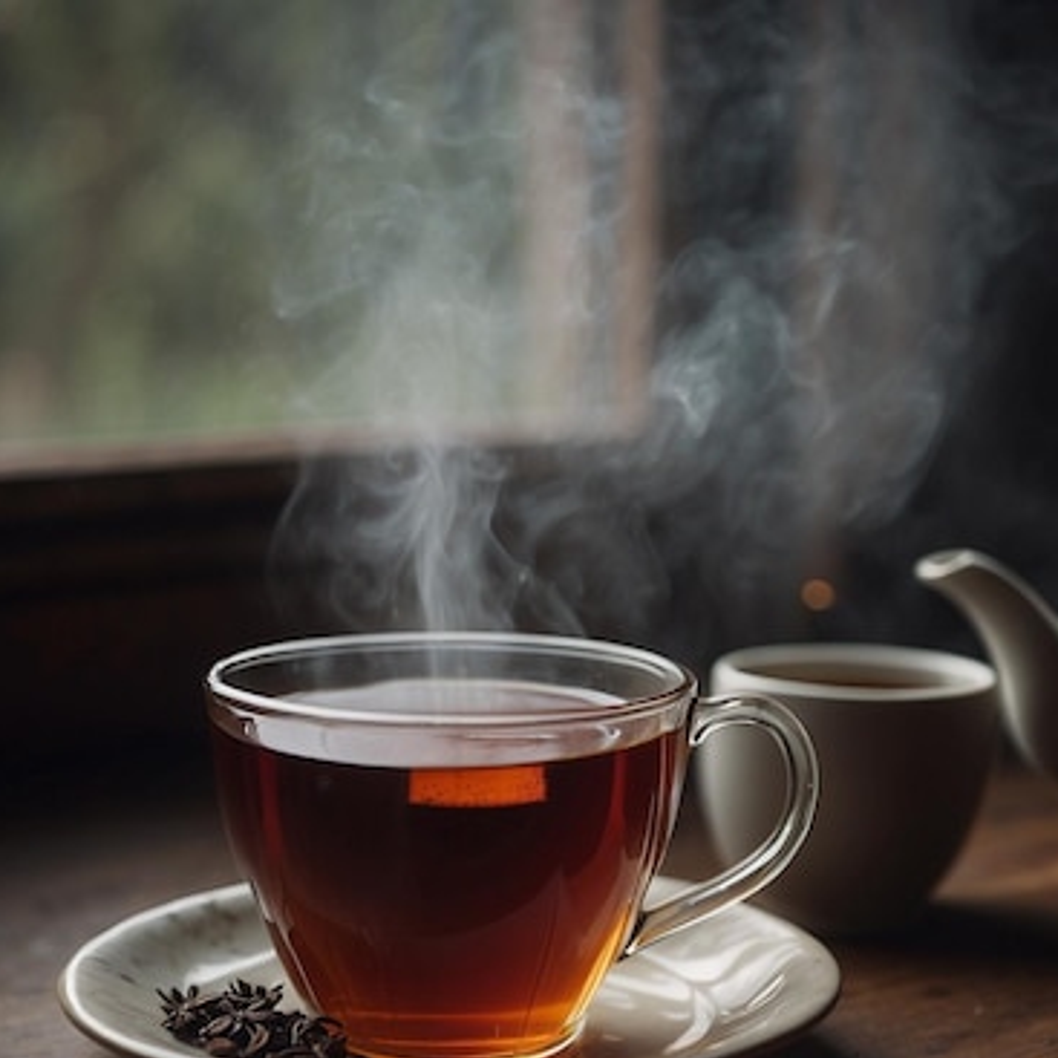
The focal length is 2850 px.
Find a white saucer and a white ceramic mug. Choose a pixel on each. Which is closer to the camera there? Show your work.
White saucer: pixel (612, 1053), depth ~ 56.7 cm
White ceramic mug: pixel (866, 774), depth ~ 64.9 cm
Compare the depths: 56.7 < 64.9
Closer: white saucer
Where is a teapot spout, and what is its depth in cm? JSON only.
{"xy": [1039, 673], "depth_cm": 68.3}
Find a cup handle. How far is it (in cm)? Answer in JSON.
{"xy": [779, 834], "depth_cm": 58.1}
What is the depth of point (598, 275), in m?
0.872
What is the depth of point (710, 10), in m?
0.840
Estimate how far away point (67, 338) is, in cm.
81.0
